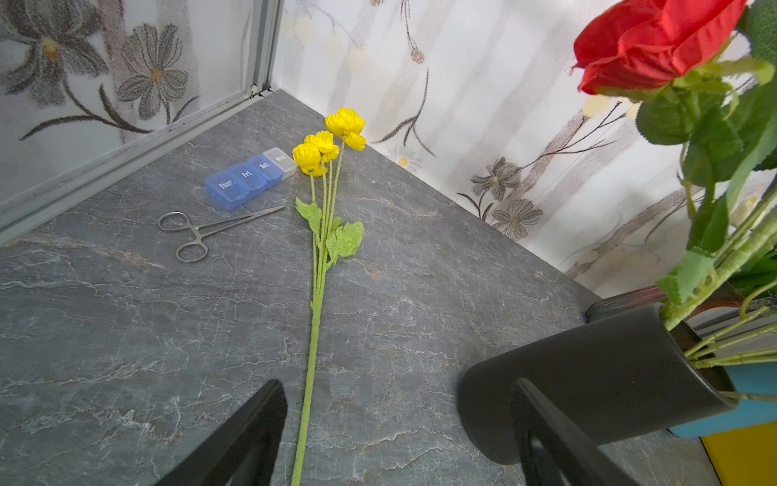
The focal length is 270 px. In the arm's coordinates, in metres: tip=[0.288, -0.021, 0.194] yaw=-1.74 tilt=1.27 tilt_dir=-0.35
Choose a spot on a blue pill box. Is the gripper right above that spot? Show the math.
Blue pill box: at (249, 175)
Spot straight below the gripper: (279, 459)
Gap right in the picture ≈ -0.111 m
Gap up in the picture ≈ 0.249 m
Picture right, in the arm's axes = (cos(yaw), sin(yaw)) = (cos(-1.74), sin(-1.74)) = (-0.168, -0.986)
Picture up, in the arm's axes = (-sin(yaw), cos(yaw)) = (0.986, -0.168)
Move = gap right × picture right + gap up × picture up = -0.111 × (-0.168, -0.986) + 0.249 × (0.986, -0.168) = (0.264, 0.068) m
New position = tip + move = (0.288, -0.021) + (0.264, 0.068) = (0.552, 0.047) m
Distance to move = √(0.264² + 0.068²) = 0.273 m
Lined up (within 0.02 m)? 0.273 ≥ 0.02, so no
